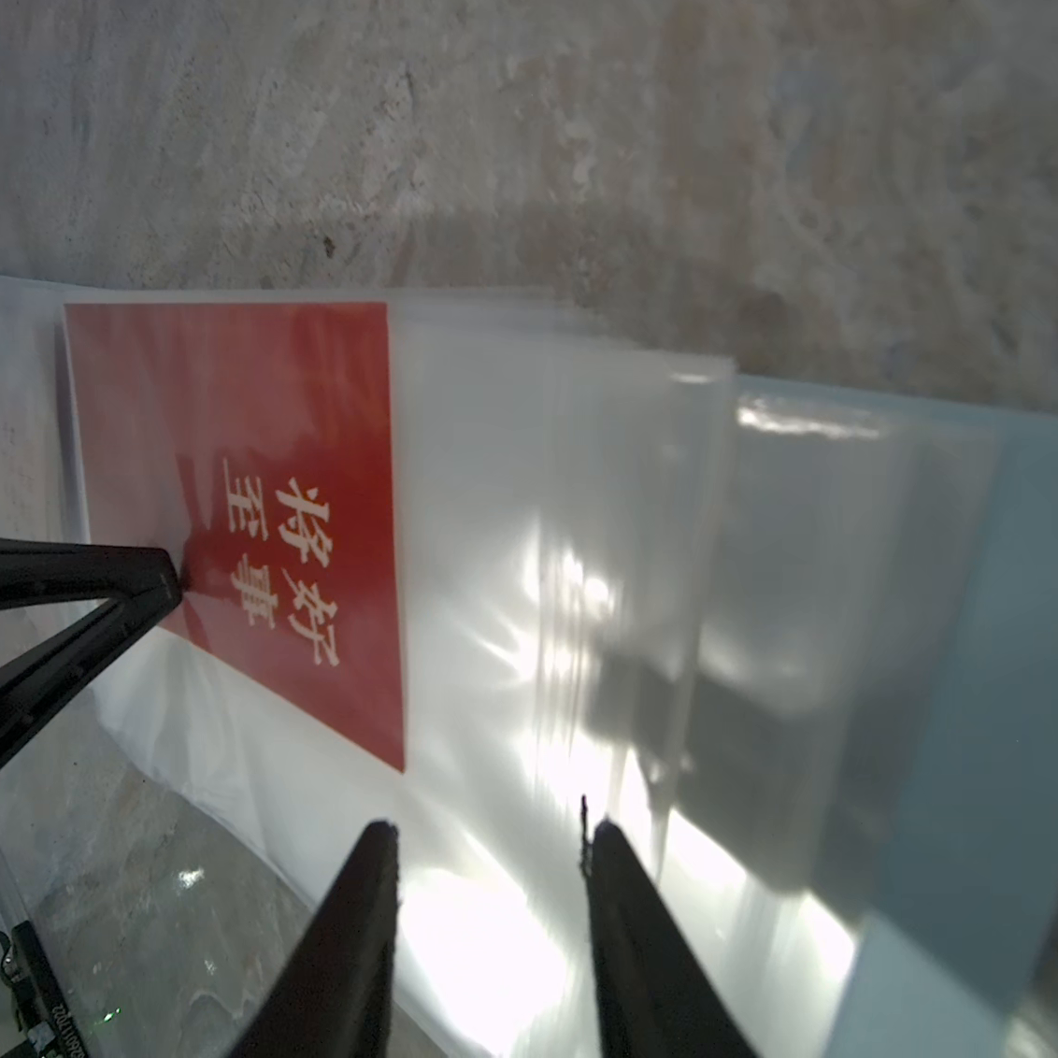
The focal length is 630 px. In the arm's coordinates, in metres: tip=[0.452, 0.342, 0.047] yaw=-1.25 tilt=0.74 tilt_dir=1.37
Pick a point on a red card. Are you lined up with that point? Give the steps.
Red card: at (235, 413)
Spot straight below the gripper: (600, 776)
Gap right in the image: about -0.100 m
Gap up in the image: about 0.062 m
Image right, in the arm's axes = (cos(yaw), sin(yaw)) = (cos(-1.25), sin(-1.25)) = (0.315, -0.949)
Image up, in the arm's axes = (-sin(yaw), cos(yaw)) = (0.949, 0.315)
Move = gap right * image right + gap up * image up = -0.100 * (0.315, -0.949) + 0.062 * (0.949, 0.315) = (0.027, 0.114) m
Goal = tip + move = (0.452, 0.342) + (0.027, 0.114) = (0.479, 0.456) m
Distance to move = sqrt(0.027^2 + 0.114^2) = 0.117 m
Lined up (within 0.02 m)? 0.117 >= 0.02, so no
